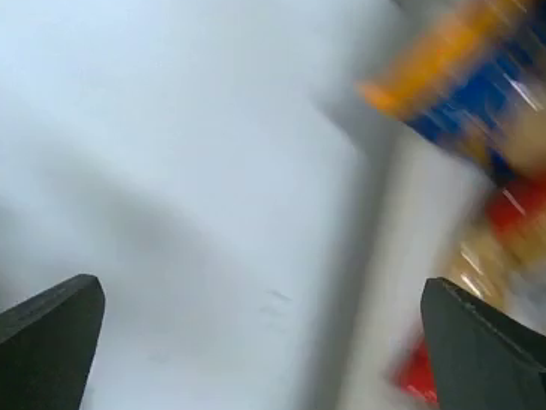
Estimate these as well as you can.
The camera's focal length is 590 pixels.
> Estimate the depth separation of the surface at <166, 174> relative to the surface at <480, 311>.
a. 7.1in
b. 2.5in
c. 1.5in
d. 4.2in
a. 7.1in
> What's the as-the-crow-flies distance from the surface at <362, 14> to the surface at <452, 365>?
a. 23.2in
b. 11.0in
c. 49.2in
b. 11.0in
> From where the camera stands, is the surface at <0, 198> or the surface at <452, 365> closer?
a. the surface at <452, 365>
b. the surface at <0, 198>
a. the surface at <452, 365>
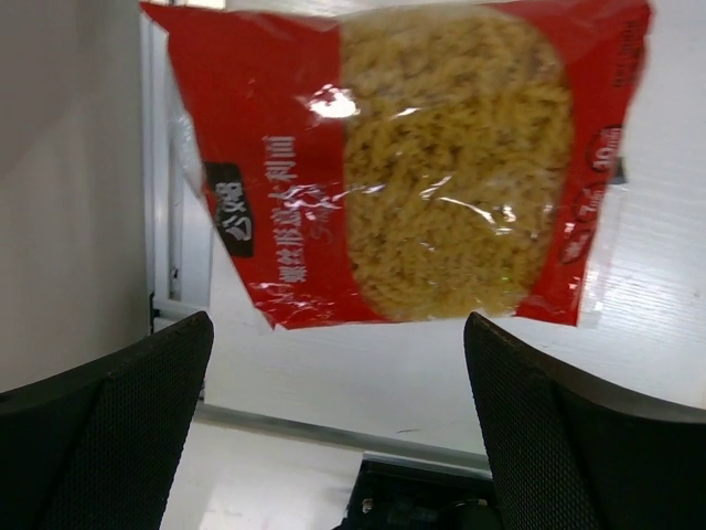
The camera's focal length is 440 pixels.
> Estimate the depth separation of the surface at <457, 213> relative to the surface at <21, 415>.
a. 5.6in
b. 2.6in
a. 5.6in
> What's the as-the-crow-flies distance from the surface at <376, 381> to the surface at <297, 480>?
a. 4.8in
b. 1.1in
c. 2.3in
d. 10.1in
a. 4.8in
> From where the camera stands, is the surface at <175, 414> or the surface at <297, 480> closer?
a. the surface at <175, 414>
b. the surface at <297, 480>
a. the surface at <175, 414>
